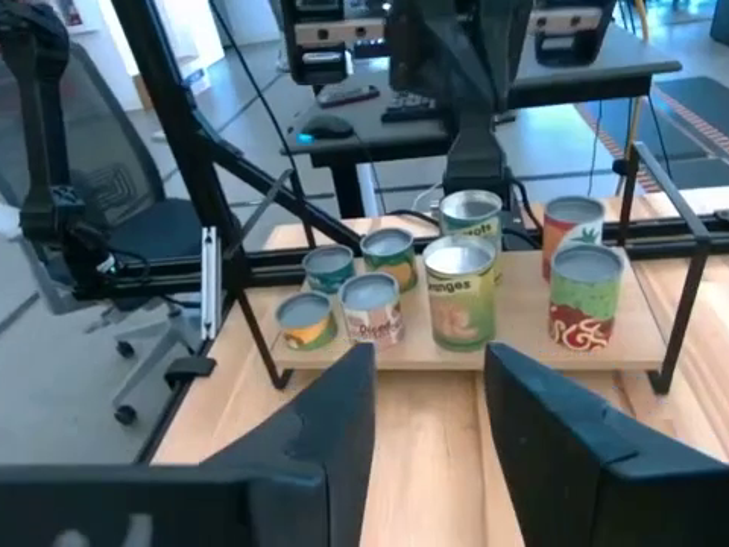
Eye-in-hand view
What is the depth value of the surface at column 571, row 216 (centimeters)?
Its depth is about 51.3 cm.

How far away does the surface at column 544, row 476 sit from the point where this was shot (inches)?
Somewhere near 2.9 in.

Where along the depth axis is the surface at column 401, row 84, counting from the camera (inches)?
Close to 10.6 in.

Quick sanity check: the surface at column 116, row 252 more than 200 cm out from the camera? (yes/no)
No

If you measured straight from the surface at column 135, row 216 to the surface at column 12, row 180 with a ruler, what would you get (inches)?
roughly 14.8 in

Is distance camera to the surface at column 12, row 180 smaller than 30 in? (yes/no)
No

